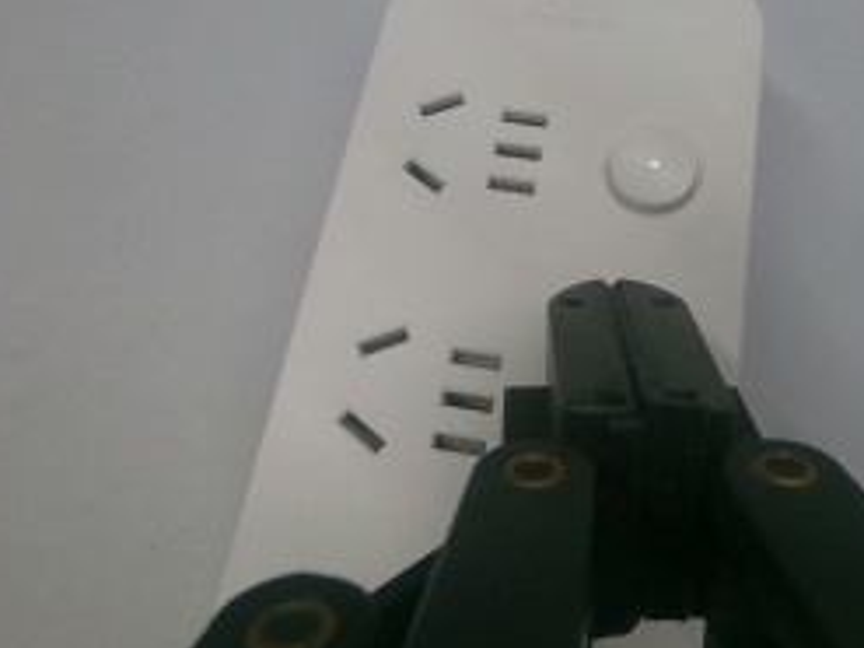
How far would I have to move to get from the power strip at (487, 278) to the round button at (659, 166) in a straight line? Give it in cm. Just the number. 3.3
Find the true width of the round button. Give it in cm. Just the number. 1.4
